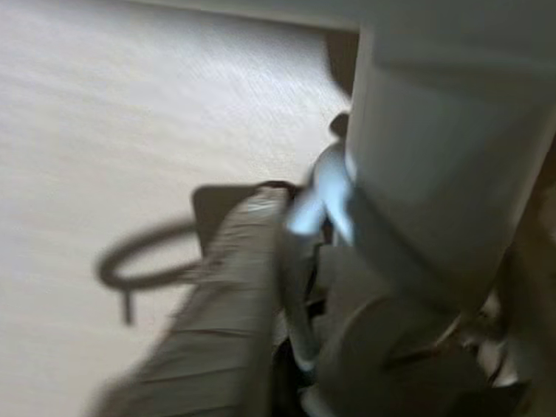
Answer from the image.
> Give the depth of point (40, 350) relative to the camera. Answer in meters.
0.179 meters.
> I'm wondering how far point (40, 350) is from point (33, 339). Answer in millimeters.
5 millimeters.
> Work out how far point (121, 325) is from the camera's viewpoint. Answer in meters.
0.171 meters.
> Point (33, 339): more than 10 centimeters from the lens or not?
Yes.
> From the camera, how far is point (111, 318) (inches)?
6.7 inches.
